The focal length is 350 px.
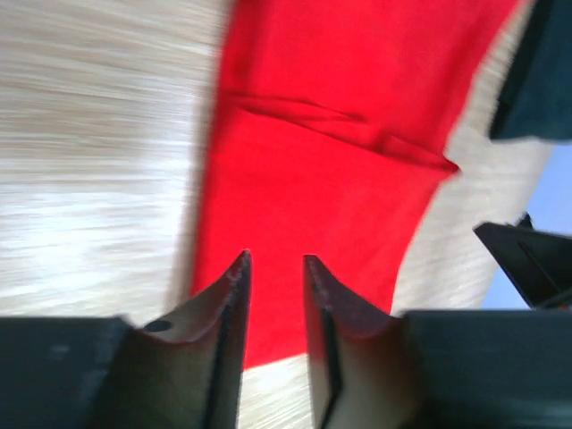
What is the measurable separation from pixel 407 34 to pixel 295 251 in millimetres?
187

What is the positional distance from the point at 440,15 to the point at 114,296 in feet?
1.033

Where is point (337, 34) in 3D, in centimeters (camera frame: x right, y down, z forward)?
(3.3, -11.9, 22.7)

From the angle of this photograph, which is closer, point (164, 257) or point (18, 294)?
point (18, 294)

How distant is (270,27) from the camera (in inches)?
7.84

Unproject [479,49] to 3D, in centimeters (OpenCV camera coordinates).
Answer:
(17.7, -15.3, 31.8)

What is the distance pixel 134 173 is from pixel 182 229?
4.8 cm

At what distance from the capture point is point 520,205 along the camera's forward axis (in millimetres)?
588

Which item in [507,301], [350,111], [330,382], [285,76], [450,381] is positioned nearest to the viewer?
[450,381]

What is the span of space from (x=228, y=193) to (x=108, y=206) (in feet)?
0.230

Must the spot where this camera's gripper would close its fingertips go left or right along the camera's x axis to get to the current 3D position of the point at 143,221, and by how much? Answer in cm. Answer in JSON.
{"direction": "left", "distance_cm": 8.1}

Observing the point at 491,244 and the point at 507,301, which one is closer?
the point at 491,244

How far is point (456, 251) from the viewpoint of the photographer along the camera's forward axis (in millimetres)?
500

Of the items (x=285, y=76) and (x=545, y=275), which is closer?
(x=285, y=76)

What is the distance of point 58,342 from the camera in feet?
0.105

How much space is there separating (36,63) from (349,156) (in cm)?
19.8

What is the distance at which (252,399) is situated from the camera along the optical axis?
1.126 ft

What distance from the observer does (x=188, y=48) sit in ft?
0.598

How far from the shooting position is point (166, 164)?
0.656ft

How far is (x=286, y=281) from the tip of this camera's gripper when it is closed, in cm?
13.8

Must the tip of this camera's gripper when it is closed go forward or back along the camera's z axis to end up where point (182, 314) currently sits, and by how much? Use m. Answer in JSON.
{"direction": "back", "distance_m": 0.066}

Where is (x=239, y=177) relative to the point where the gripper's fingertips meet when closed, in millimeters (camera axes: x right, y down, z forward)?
(-27, -43, 76)

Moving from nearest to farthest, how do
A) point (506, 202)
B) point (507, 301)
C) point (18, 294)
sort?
point (18, 294), point (506, 202), point (507, 301)

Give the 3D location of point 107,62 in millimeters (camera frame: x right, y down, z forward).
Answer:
(-84, -73, 164)

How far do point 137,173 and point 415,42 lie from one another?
22.8 centimetres

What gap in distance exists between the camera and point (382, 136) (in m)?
0.284

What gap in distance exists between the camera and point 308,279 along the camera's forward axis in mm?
115
